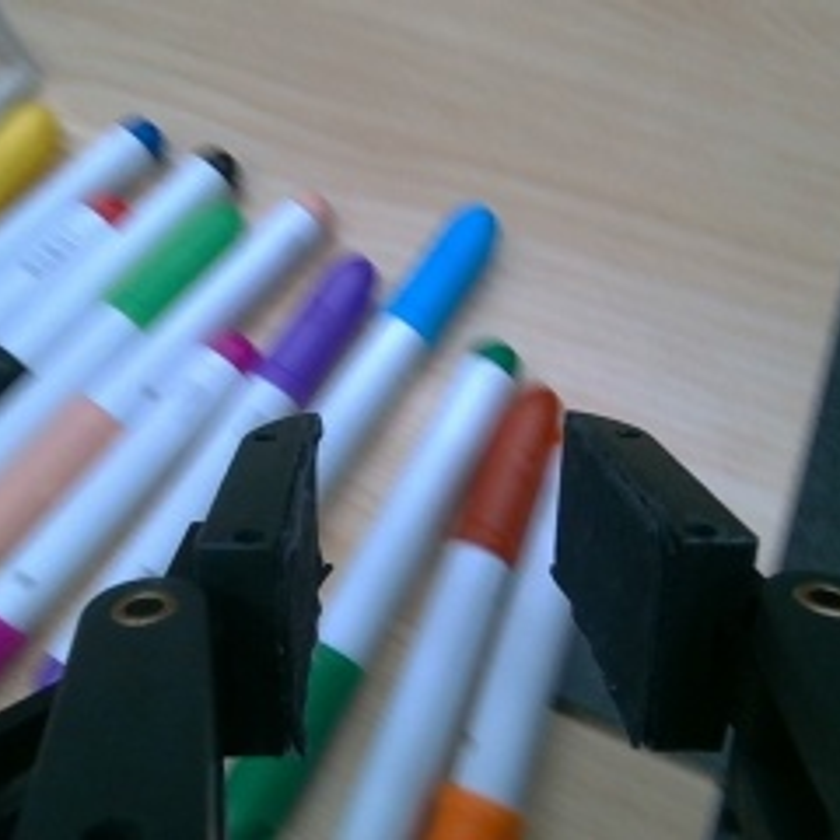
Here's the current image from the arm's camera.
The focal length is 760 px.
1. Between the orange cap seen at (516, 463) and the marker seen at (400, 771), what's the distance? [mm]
75
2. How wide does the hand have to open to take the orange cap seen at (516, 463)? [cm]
1.5
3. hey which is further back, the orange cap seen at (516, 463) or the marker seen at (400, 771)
orange cap
